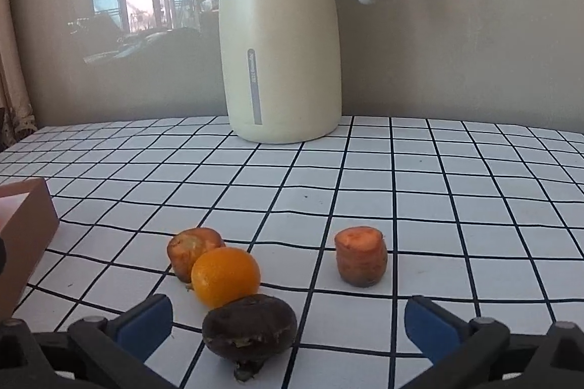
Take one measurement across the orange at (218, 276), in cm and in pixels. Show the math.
Real size ≈ 3.6 cm
Endpoints: (192, 286), (256, 263)
Size in the image = sqrt((256 - 192)^2 + (286 - 263)^2) = 68 px
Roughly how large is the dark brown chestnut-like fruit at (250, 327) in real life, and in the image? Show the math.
Real size ≈ 3.8 cm
Endpoints: (217, 355), (284, 301)
Size in the image = sqrt((284 - 217)^2 + (355 - 301)^2) = 86 px
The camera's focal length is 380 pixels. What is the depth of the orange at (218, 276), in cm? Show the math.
Depth = focal length * real size / size in the image = 380 * 3.6 / 68 = 20.1 cm
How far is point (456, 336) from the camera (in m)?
0.09
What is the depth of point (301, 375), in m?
0.16
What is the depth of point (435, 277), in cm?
20.8
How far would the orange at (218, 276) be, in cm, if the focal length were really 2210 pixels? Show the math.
Depth = focal length * real size / size in the image = 2210 * 3.6 / 68 = 117.0 cm
